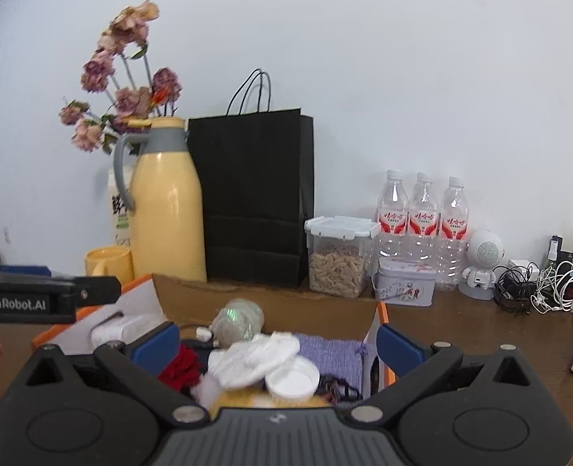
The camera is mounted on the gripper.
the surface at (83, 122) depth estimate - 49.9 centimeters
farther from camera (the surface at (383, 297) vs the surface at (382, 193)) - The surface at (382, 193)
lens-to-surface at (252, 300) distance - 37.9 centimeters
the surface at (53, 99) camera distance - 82.2 centimeters
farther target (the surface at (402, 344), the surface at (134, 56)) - The surface at (134, 56)
